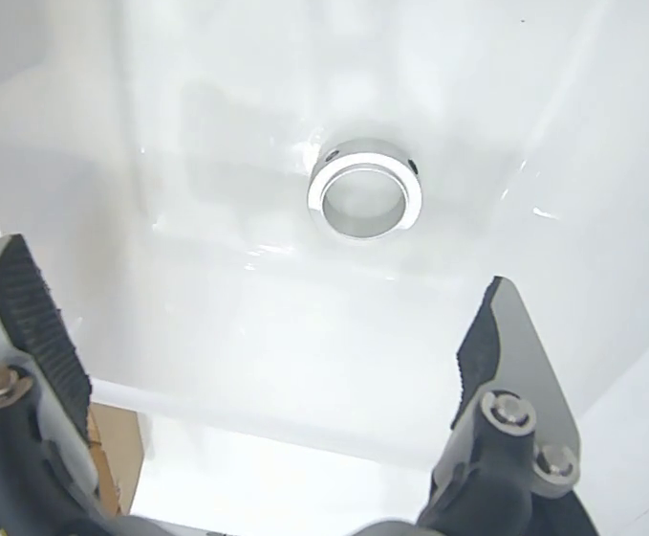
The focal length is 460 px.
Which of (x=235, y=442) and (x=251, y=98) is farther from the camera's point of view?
(x=235, y=442)

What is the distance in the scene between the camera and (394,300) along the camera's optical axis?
0.836ft

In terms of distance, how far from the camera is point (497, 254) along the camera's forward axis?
0.766 ft

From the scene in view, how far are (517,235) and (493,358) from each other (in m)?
0.14

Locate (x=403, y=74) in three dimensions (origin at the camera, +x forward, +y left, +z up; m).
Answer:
(0.181, -0.031, 0.075)

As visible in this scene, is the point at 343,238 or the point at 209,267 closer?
the point at 343,238

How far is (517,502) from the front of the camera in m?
0.07

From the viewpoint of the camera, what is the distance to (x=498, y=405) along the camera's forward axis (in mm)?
88

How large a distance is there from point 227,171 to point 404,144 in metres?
0.08

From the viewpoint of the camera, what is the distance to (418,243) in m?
0.23

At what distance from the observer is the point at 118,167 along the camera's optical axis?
0.699 feet

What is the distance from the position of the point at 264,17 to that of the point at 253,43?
1.0 centimetres

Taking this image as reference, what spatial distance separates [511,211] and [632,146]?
5.1 centimetres

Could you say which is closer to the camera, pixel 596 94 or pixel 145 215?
pixel 596 94

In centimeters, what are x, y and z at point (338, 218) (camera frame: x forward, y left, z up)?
(21.9, -0.7, 2.3)

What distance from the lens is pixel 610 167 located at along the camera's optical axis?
202 mm

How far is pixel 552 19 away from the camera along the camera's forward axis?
16.7 centimetres

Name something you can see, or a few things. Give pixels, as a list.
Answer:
- shiny metal ring (368,191)
